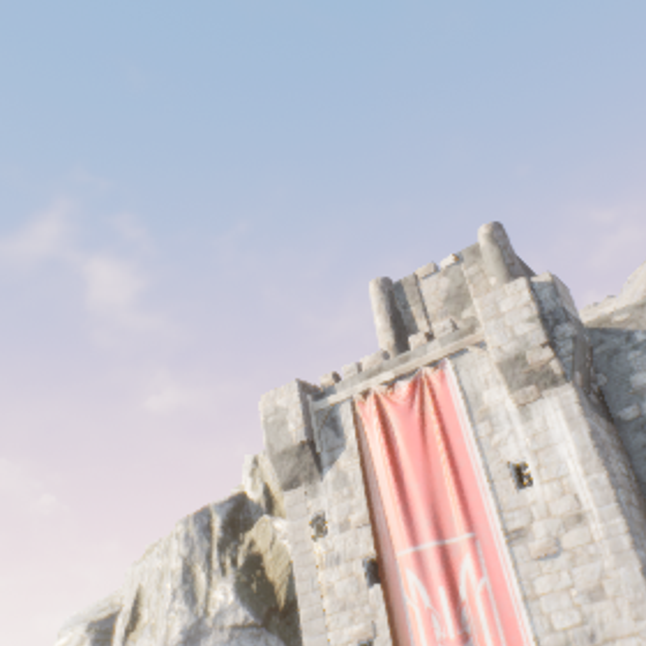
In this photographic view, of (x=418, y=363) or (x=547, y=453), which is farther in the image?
(x=418, y=363)

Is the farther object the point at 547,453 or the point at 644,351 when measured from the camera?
the point at 644,351

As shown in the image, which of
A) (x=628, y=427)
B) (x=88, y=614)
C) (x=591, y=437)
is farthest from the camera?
(x=88, y=614)

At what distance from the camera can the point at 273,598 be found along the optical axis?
24.0 metres

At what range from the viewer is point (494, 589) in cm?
1799

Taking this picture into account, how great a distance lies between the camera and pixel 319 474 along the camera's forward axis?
21719mm

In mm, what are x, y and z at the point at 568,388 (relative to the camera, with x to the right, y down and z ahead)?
(5906, 1516, 18215)

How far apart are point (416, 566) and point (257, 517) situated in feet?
28.3

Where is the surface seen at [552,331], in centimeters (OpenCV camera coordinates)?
(577, 14, 1887)

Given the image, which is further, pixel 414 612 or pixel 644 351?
pixel 644 351

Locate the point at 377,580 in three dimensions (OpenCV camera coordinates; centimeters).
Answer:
(147, 703, 2145)

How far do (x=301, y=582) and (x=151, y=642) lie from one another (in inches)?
268

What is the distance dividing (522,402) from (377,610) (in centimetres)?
644

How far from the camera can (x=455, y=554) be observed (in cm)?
1875

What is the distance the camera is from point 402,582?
19341mm

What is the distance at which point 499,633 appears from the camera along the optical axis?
57.9 feet

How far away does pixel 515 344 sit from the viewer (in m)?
18.8

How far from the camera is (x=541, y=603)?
57.1ft

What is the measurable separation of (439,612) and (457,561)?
122 centimetres

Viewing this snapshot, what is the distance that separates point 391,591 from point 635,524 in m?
6.13

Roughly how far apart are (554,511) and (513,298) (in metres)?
5.17

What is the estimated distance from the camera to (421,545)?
19.2m

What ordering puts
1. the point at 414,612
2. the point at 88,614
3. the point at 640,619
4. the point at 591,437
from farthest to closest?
the point at 88,614 > the point at 414,612 > the point at 591,437 > the point at 640,619
